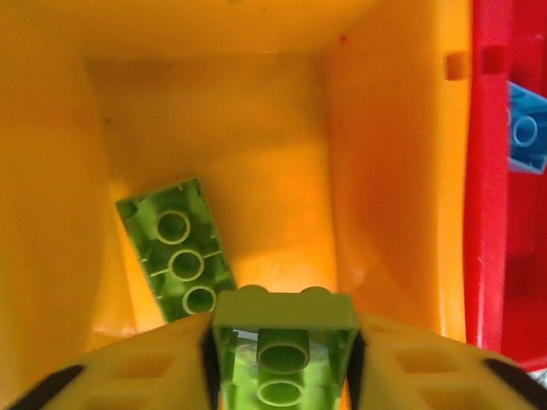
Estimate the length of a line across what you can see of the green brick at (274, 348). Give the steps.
Physical span: about 3.1 cm
Edge pixels: (216, 348), (352, 348)
Span in pixels = 352 - 216 = 136 px
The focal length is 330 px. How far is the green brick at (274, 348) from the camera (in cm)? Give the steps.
Distance = focal length * physical span / span in pixels = 330 * 3.1 / 136 = 7.5 cm
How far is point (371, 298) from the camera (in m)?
0.13
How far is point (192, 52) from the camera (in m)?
0.13
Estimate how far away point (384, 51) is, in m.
0.10
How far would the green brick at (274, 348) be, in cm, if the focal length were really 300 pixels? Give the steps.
Distance = focal length * physical span / span in pixels = 300 * 3.1 / 136 = 6.8 cm
